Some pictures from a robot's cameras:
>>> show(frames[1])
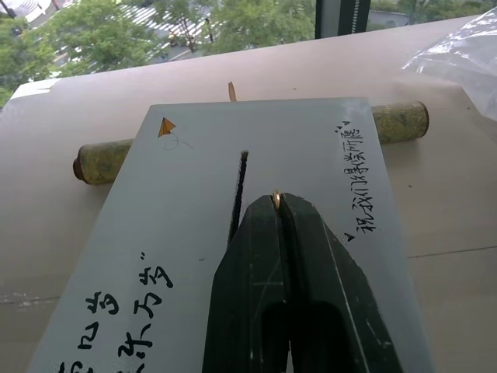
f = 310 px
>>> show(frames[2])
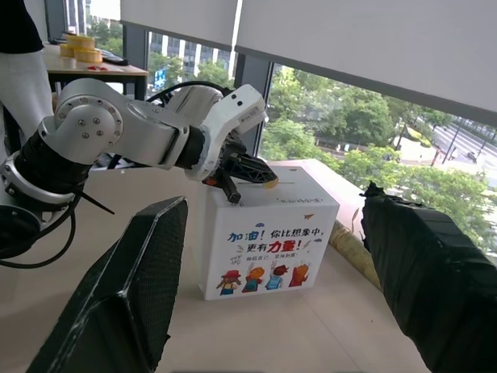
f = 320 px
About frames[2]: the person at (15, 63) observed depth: 890 mm
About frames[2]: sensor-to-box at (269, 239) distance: 459 mm
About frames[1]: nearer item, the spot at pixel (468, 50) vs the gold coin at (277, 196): The gold coin at (277, 196)
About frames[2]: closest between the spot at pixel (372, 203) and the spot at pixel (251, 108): The spot at pixel (372, 203)
